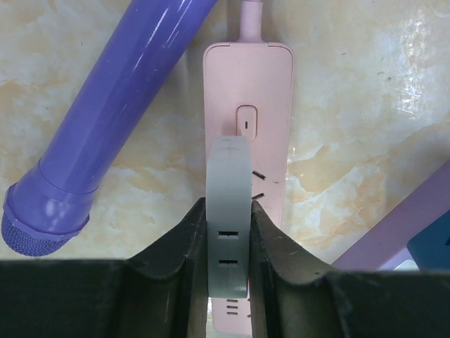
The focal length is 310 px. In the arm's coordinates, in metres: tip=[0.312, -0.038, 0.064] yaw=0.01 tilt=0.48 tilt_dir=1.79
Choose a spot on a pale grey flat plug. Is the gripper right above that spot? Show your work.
Pale grey flat plug: pixel (228, 205)
Where the gripper would land: (227, 208)
Offset right in the image ≈ 0.003 m
Offset up in the image ≈ 0.019 m
Image right, in the arm's axes = (cos(yaw), sin(yaw)) = (cos(0.01), sin(0.01)) = (1.000, 0.010)
Image up, in the arm's axes = (-sin(yaw), cos(yaw)) = (-0.010, 1.000)
Move = offset right × image right + offset up × image up = 0.003 × (1.000, 0.010) + 0.019 × (-0.010, 1.000) = (0.003, 0.019) m
Target = tip + move = (0.312, -0.038) + (0.003, 0.019) = (0.315, -0.019) m
Distance to move = √(0.003² + 0.019²) = 0.019 m
Lined up (within 0.02 m)? 0.019 < 0.02, so yes
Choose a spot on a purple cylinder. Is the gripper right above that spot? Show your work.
Purple cylinder: pixel (107, 120)
Where the gripper would land: (227, 208)
Offset right in the image ≈ -0.064 m
Offset up in the image ≈ 0.039 m
Image right, in the arm's axes = (cos(yaw), sin(yaw)) = (cos(0.01), sin(0.01)) = (1.000, 0.010)
Image up, in the arm's axes = (-sin(yaw), cos(yaw)) = (-0.010, 1.000)
Move = offset right × image right + offset up × image up = -0.064 × (1.000, 0.010) + 0.039 × (-0.010, 1.000) = (-0.064, 0.038) m
Target = tip + move = (0.312, -0.038) + (-0.064, 0.038) = (0.248, 0.000) m
Distance to move = √((-0.064)² + 0.038²) = 0.074 m
Lined up (within 0.02 m)? 0.074 ≥ 0.02, so no
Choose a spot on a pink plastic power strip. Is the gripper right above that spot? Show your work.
Pink plastic power strip: pixel (255, 84)
Where the gripper would land: (227, 208)
Offset right in the image ≈ 0.011 m
Offset up in the image ≈ 0.056 m
Image right, in the arm's axes = (cos(yaw), sin(yaw)) = (cos(0.01), sin(0.01)) = (1.000, 0.010)
Image up, in the arm's axes = (-sin(yaw), cos(yaw)) = (-0.010, 1.000)
Move = offset right × image right + offset up × image up = 0.011 × (1.000, 0.010) + 0.056 × (-0.010, 1.000) = (0.010, 0.056) m
Target = tip + move = (0.312, -0.038) + (0.010, 0.056) = (0.322, 0.018) m
Distance to move = √(0.010² + 0.056²) = 0.057 m
Lined up (within 0.02 m)? 0.057 ≥ 0.02, so no
